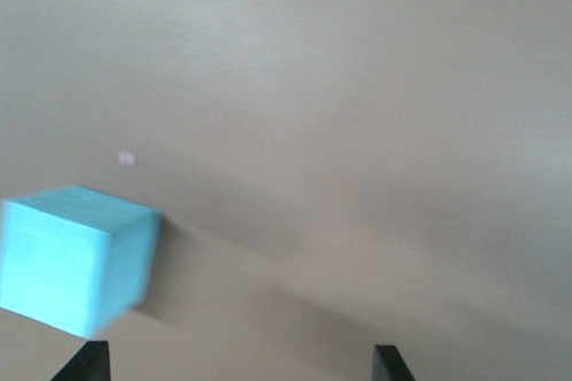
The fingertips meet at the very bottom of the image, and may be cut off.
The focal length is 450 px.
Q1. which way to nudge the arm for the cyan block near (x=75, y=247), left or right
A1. left

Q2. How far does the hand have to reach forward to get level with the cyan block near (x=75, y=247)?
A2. ~66 millimeters

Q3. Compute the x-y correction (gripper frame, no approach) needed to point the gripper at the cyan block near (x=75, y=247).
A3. left 89 millimeters, up 31 millimeters

